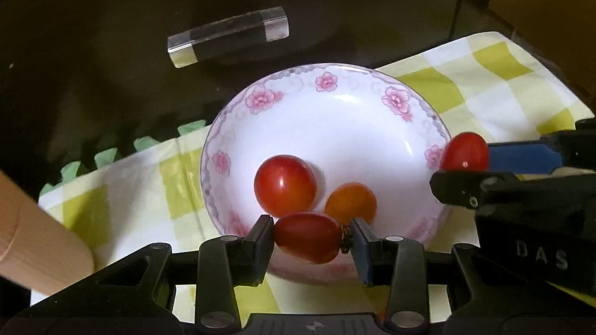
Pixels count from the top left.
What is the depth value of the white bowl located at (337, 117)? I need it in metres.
Estimated at 0.276 metres.
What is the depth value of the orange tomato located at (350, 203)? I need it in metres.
Estimated at 0.204 metres.
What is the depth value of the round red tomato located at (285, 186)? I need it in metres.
Estimated at 0.203 metres.
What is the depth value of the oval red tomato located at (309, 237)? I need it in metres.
Estimated at 0.143 metres.
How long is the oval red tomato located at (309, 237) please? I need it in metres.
close to 0.033 metres
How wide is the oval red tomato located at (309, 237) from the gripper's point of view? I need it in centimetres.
I'd estimate 2.3 centimetres.
